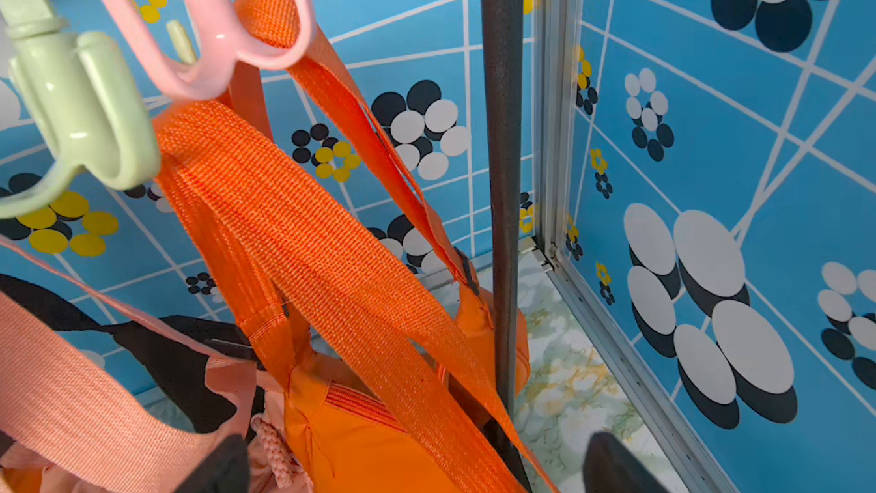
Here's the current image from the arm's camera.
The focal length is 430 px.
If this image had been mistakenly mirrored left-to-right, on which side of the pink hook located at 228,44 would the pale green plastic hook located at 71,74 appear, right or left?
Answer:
right
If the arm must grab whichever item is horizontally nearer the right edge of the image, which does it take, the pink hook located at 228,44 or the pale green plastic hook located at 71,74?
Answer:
the pink hook
